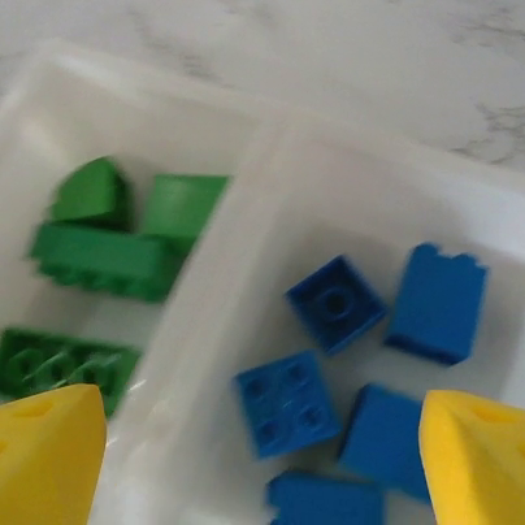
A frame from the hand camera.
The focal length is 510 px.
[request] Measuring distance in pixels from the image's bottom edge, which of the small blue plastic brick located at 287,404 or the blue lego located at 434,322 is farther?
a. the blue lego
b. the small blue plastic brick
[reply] a.
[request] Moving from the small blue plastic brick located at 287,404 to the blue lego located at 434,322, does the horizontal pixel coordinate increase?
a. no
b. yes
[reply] b.
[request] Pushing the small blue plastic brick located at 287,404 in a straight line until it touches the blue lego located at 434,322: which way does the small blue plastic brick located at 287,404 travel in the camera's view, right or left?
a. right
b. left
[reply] a.
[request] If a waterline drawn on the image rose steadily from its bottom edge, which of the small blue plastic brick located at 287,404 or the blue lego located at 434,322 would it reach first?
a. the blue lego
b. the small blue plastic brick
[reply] b.
